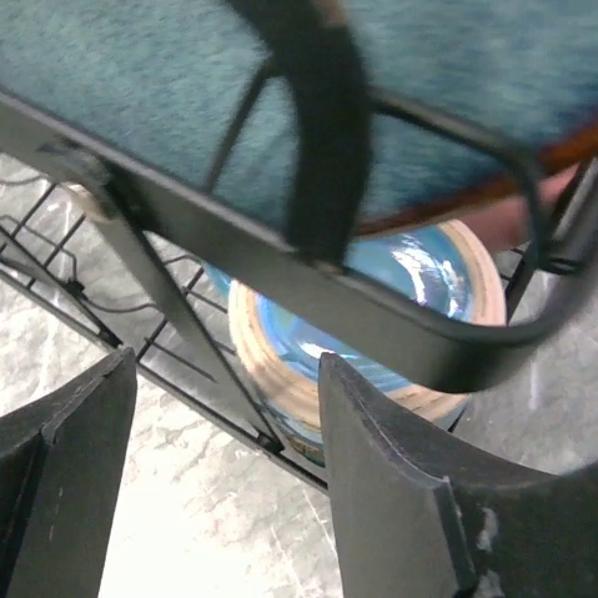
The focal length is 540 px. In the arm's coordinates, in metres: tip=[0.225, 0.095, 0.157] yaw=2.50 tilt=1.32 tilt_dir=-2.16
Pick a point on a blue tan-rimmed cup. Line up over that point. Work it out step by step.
Blue tan-rimmed cup: at (281, 360)
Going straight down, the gripper lands at: (293, 453)
Offset right in the picture ≈ 0.014 m (measured in the arm's xy plane; from this camera angle, the point appears left of the landing spot)
Offset up in the picture ≈ 0.005 m
Picture right, in the arm's axes = (cos(yaw), sin(yaw)) = (cos(2.50), sin(2.50)) = (-0.801, 0.598)
Picture up, in the arm's axes = (-sin(yaw), cos(yaw)) = (-0.598, -0.801)
Move = offset right * picture right + offset up * picture up = 0.014 * (-0.801, 0.598) + 0.005 * (-0.598, -0.801) = (-0.014, 0.004) m
New position = tip + move = (0.225, 0.095) + (-0.014, 0.004) = (0.211, 0.099) m
Length of the move = sqrt((-0.014)^2 + 0.004^2) = 0.015 m
Lined up before the move (within 0.02 m)? 0.015 < 0.02, so yes
